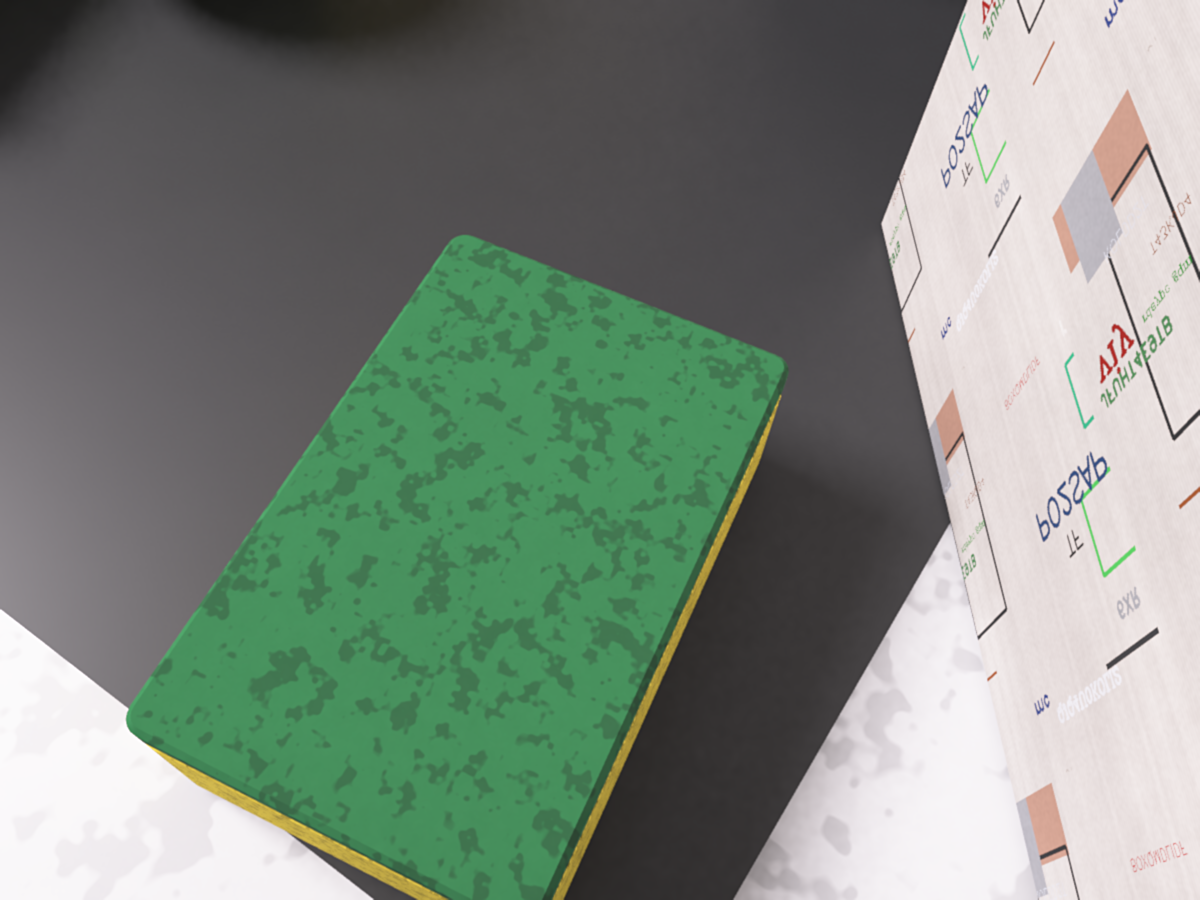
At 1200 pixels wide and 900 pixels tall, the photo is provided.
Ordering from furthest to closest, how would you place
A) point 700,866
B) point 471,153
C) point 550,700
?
point 471,153 > point 700,866 > point 550,700

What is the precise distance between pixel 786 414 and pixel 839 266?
42 millimetres

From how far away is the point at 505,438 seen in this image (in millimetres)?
184

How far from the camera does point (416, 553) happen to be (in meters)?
0.173

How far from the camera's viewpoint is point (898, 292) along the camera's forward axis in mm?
243

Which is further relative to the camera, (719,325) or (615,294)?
(719,325)

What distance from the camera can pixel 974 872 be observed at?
0.186m

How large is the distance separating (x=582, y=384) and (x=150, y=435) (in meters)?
0.093

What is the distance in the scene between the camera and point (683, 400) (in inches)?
7.44

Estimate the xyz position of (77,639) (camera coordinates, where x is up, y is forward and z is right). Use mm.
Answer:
(-34, 200, -95)

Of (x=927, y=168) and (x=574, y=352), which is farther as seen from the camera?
(x=927, y=168)

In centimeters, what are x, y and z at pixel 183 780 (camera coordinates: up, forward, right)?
(-5.6, 18.9, -7.1)

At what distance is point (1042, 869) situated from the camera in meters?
0.182

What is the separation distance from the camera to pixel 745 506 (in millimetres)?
218

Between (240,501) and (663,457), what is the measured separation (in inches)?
3.41

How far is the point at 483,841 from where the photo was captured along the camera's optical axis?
0.153 m

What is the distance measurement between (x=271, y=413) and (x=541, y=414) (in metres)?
0.068

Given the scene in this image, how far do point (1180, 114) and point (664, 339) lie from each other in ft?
0.284

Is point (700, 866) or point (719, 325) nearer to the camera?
point (700, 866)

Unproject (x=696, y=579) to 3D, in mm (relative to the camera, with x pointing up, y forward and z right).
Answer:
(-21, 176, 15)

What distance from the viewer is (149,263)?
0.242 m

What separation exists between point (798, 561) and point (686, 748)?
4.3cm

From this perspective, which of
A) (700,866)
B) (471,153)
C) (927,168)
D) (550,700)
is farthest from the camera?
(471,153)
